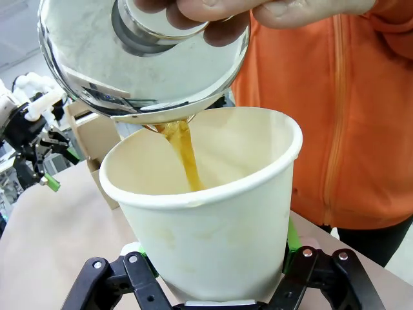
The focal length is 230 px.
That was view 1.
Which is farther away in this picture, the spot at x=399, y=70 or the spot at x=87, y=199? the spot at x=87, y=199
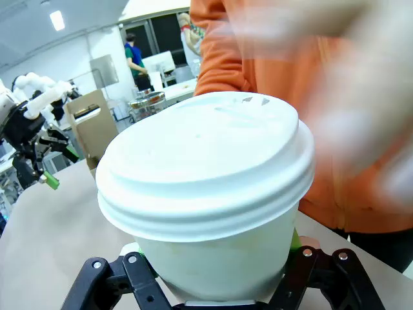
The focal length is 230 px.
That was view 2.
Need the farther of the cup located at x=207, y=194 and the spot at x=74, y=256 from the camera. the spot at x=74, y=256
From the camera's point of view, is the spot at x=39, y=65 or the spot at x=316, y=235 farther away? the spot at x=39, y=65
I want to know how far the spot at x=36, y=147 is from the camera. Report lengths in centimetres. approx. 36.8 centimetres
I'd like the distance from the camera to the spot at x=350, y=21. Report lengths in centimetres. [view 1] approx. 17.9 centimetres
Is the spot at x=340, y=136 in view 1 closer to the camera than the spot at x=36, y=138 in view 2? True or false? true
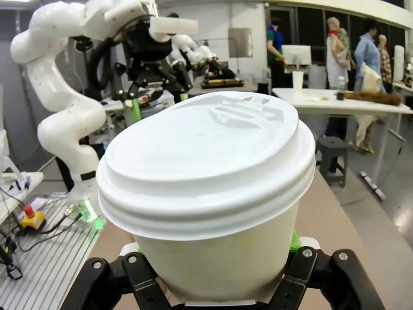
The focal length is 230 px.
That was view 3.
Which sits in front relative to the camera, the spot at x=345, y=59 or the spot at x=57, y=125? the spot at x=57, y=125
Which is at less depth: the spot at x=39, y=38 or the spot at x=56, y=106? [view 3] the spot at x=39, y=38
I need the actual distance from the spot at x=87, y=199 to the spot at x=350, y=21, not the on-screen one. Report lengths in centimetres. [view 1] approx. 60.3 centimetres
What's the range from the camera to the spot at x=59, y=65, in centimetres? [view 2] approx. 475.0 centimetres
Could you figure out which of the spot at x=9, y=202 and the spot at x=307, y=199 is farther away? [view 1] the spot at x=9, y=202
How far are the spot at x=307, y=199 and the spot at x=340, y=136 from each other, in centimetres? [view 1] approx. 11.3 centimetres
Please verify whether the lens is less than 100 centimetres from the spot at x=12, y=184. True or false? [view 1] false
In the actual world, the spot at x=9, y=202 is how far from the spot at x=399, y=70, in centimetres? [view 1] approx. 258.0 centimetres
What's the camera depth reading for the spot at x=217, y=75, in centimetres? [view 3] approx. 219.3 centimetres
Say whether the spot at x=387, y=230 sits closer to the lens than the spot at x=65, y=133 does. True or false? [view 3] false
